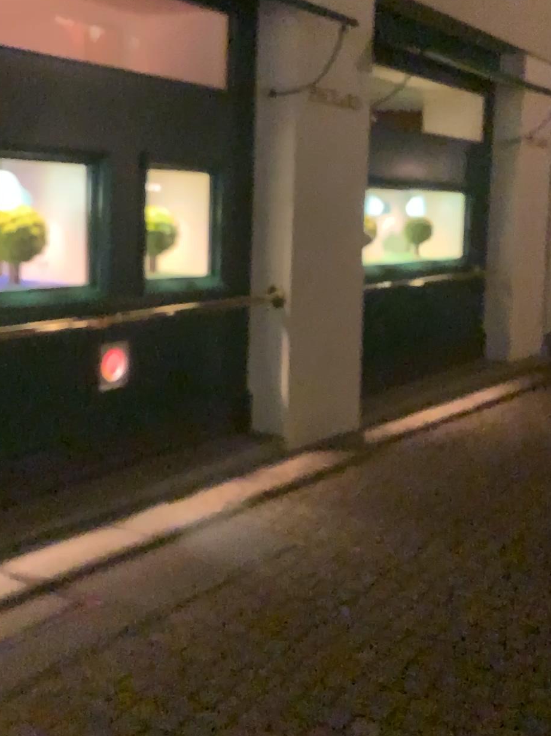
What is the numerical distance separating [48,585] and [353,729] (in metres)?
1.43

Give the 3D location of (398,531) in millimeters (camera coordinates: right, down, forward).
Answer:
(606, 796, 4830)

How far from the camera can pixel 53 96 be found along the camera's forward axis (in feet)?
15.1

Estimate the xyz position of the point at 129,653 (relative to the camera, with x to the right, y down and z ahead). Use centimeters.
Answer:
(-50, 97, 348)

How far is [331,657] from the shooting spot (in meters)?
3.54

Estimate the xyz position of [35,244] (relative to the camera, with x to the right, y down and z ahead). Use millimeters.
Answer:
(-1149, -595, 4658)

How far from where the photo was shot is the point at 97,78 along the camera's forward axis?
485cm

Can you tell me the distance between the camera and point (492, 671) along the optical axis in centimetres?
349

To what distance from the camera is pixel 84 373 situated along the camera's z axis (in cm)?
506

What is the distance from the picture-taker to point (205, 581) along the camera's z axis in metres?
4.11

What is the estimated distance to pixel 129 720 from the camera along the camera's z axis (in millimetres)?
3084

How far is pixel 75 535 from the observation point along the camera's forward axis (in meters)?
4.44

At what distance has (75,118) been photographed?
187 inches
